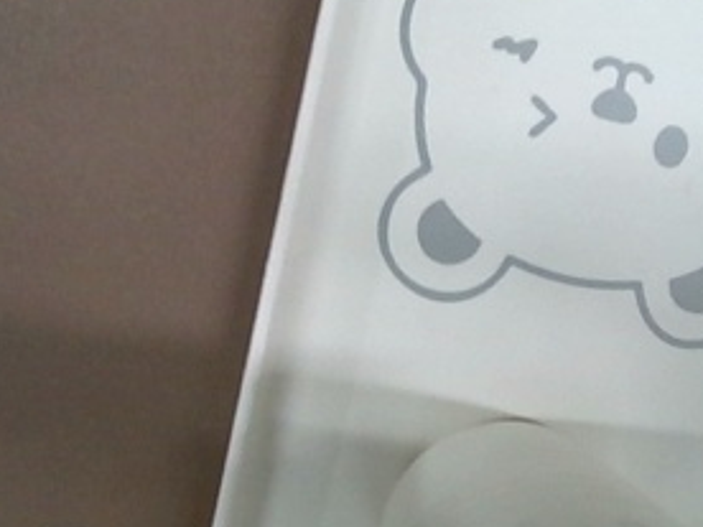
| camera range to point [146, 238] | 9 in |
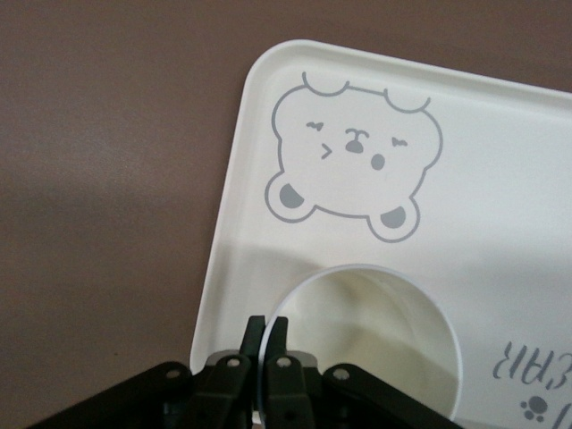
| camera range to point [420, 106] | 8 in |
